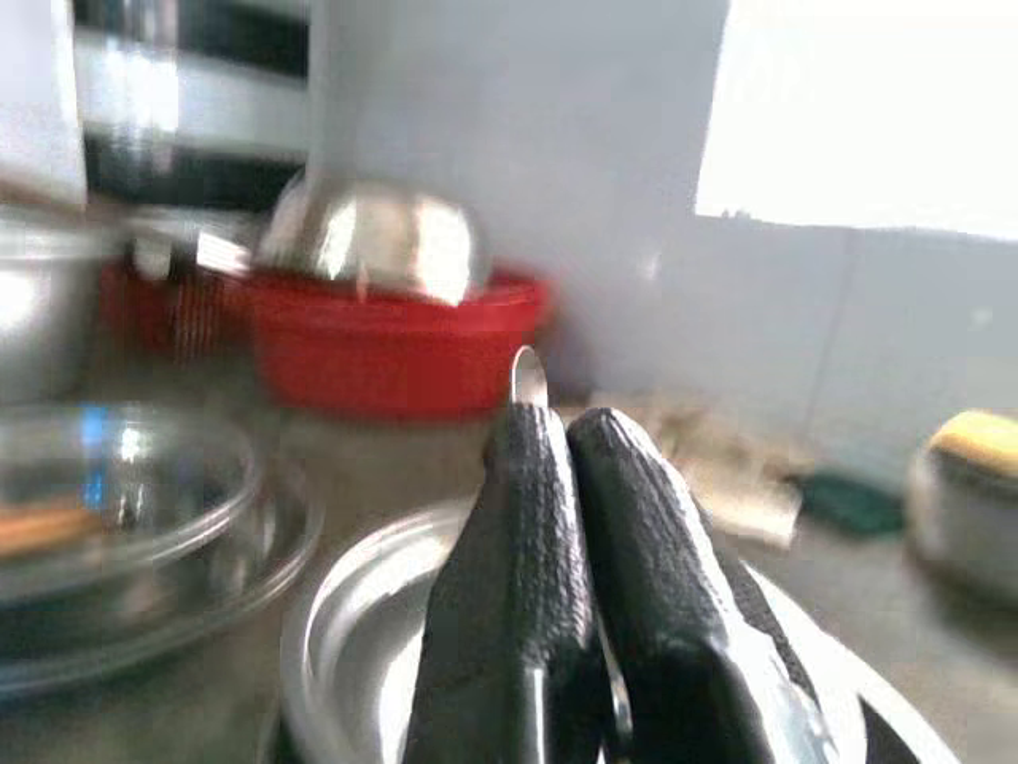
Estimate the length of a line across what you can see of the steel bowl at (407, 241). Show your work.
Physical size ≈ 16.8 cm
Endpoints: (274, 215), (487, 258)
Apparent size = √((487 − 274)² + (258 − 215)²) = 217 px
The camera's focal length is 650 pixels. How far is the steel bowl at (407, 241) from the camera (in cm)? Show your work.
Depth = focal length × physical size ÷ apparent size = 650 × 16.8 ÷ 217 = 50.3 cm
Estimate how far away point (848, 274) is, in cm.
47.0
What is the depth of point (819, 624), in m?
0.30
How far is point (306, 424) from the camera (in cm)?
48.0
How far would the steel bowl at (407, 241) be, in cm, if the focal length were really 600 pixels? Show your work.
Depth = focal length × physical size ÷ apparent size = 600 × 16.8 ÷ 217 = 46.5 cm
